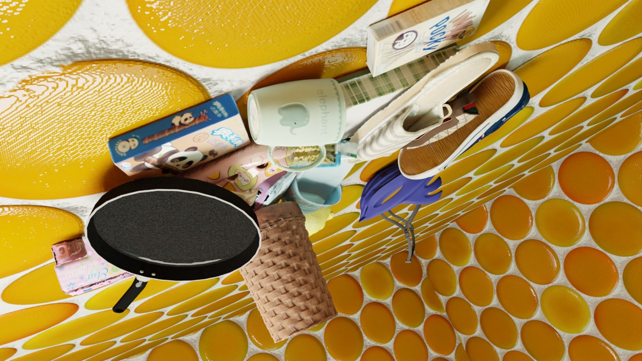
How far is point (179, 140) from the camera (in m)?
0.543
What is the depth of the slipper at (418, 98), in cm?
65.1
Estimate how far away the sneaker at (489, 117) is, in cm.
92.1
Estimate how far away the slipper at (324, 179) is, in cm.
83.5
